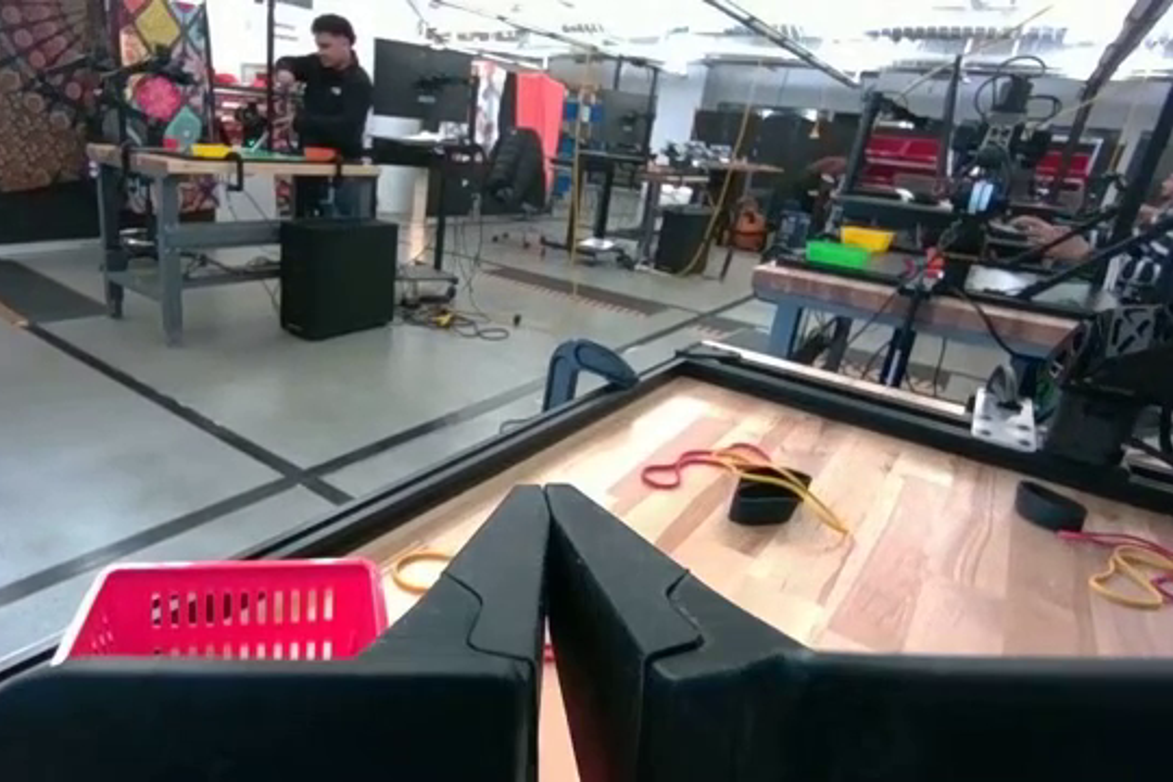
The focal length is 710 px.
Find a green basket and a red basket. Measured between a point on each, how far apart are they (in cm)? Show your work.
Green basket: at (830, 253), depth ≈ 179.7 cm
Red basket: at (294, 609), depth ≈ 29.5 cm
Gap in the image plane ≈ 107.2 cm
Depth gap = 179.7 − 29.5 = 150.2 cm
Straight-line distance = √(gap in the image plane² + depth gap²) = √(107.2² + 150.2²) = 184.5 cm
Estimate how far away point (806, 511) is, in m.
0.52
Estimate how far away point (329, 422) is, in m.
2.74
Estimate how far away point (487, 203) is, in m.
5.30
